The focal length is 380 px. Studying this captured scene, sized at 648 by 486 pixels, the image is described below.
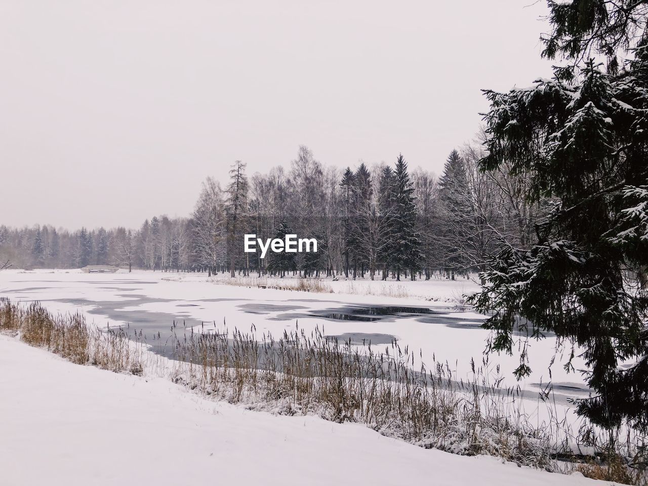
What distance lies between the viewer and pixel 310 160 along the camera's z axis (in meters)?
50.9

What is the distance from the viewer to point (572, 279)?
3211mm

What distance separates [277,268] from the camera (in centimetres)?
4738

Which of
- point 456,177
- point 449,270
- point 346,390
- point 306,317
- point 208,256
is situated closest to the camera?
point 346,390

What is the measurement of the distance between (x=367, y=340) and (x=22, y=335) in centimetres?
962

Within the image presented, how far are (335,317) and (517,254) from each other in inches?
483

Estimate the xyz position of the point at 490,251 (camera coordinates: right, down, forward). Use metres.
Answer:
(12.01, 0.64, 27.52)

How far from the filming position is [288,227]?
155 ft

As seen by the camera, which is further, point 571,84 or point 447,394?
point 447,394

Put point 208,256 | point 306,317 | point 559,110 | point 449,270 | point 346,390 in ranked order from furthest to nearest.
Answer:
point 208,256 → point 449,270 → point 306,317 → point 346,390 → point 559,110

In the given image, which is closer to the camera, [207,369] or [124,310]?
[207,369]

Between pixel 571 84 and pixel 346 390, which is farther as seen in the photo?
pixel 346 390

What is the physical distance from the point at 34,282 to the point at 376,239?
33.6 m

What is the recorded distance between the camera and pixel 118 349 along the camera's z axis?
8227 millimetres

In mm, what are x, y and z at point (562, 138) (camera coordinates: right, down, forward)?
(1833, -803, 2936)

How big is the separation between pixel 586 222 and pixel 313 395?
4255 millimetres

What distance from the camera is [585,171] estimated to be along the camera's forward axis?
3.32 meters

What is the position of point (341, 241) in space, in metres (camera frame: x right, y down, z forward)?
(2.21, -0.22, 48.41)

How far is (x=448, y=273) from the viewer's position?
49.8 meters

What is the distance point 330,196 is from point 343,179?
3.67m

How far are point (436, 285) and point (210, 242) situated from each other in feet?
103

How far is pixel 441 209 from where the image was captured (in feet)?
97.3

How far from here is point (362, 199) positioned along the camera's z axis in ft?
148
